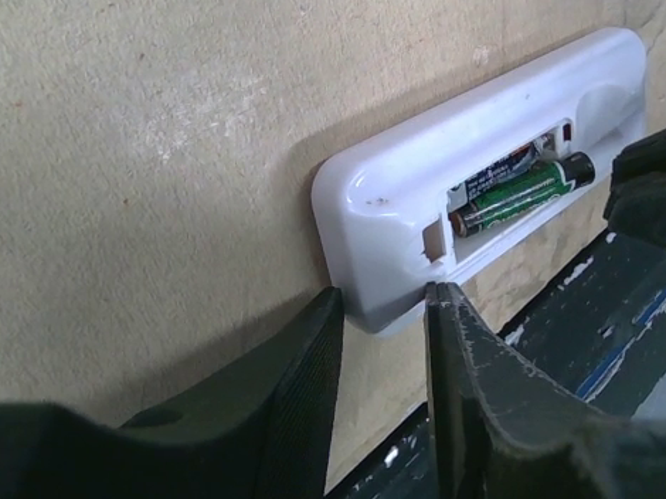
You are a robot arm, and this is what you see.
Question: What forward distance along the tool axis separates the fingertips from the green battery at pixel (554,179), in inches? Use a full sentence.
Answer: Counting only the direction the gripper points, the green battery at pixel (554,179) is ahead of the jaw tips by 1.5 in.

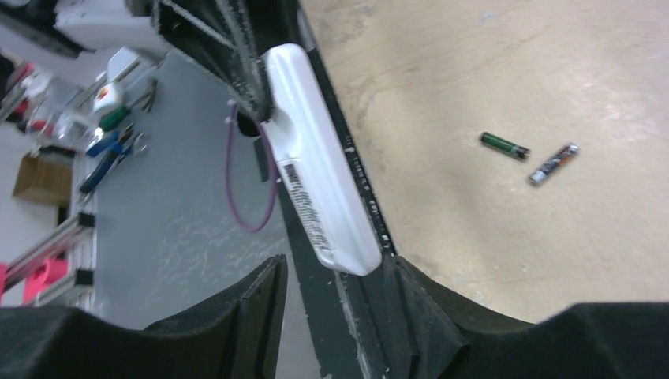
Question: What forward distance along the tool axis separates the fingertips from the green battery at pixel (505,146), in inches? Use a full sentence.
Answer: Counting only the direction the gripper points, the green battery at pixel (505,146) is ahead of the jaw tips by 6.1 in.

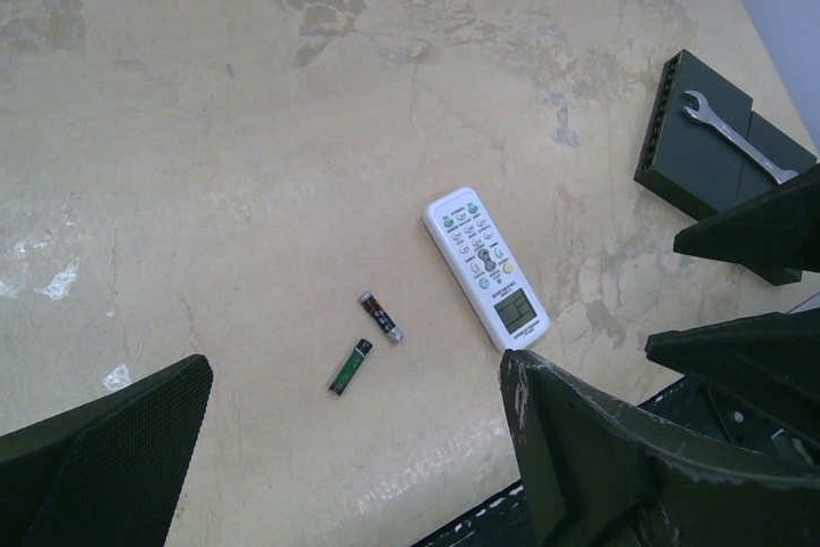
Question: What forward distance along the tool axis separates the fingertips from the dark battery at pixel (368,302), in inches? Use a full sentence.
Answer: Counting only the direction the gripper points, the dark battery at pixel (368,302) is ahead of the jaw tips by 5.6 in.

